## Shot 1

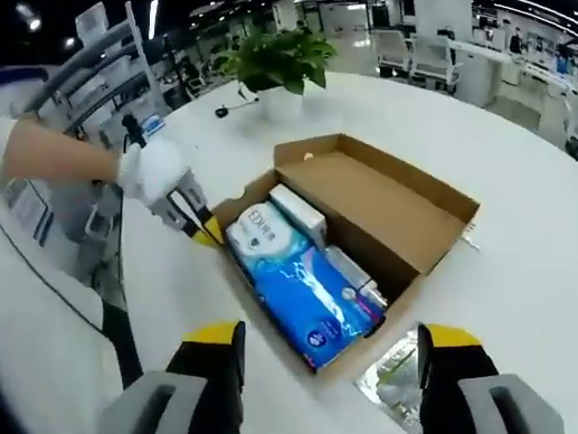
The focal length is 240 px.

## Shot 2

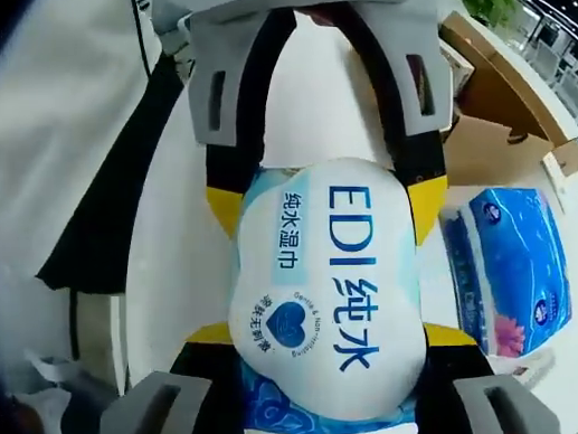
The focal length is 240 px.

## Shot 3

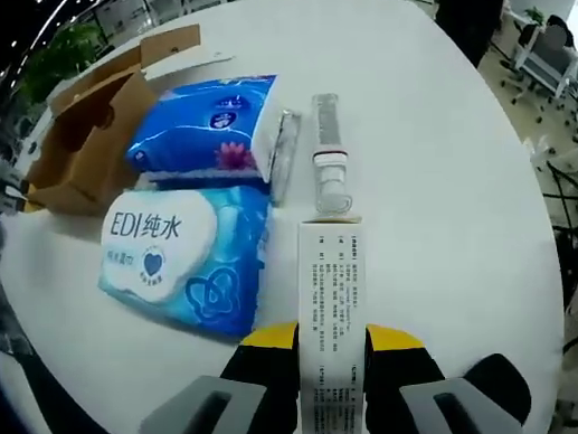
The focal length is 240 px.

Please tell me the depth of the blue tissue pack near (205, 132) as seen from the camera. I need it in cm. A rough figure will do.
16 centimetres
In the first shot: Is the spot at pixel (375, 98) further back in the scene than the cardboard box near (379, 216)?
Yes
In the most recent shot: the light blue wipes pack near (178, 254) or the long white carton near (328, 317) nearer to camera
The long white carton
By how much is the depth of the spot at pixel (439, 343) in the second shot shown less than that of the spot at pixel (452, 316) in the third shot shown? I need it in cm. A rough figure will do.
7 centimetres
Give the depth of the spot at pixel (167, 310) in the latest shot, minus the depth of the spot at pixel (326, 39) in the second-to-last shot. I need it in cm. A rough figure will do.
-21 centimetres
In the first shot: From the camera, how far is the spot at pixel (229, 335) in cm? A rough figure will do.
9 centimetres
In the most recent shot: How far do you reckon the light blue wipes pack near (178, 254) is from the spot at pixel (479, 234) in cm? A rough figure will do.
24 centimetres
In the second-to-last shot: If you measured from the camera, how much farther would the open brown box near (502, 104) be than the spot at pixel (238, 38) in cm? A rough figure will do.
10 centimetres
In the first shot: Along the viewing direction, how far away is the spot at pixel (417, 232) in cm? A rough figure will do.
26 centimetres
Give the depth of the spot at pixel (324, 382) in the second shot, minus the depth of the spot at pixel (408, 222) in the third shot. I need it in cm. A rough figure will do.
-11 centimetres
